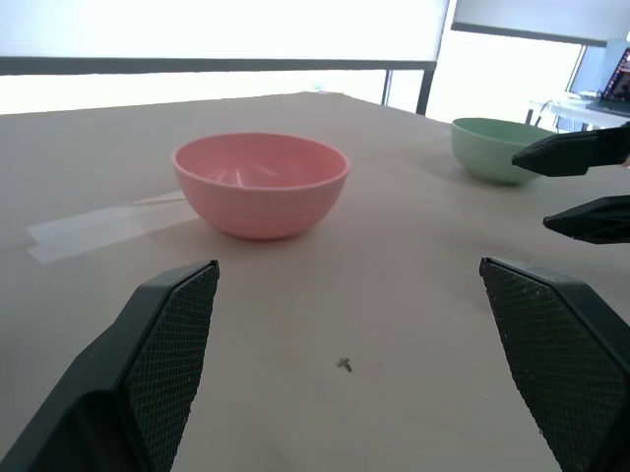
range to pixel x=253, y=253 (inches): 12.0
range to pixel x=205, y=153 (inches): 14.3
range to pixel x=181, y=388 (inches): 3.0
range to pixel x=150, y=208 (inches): 14.2
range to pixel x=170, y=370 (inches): 2.8
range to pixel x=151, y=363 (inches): 2.5
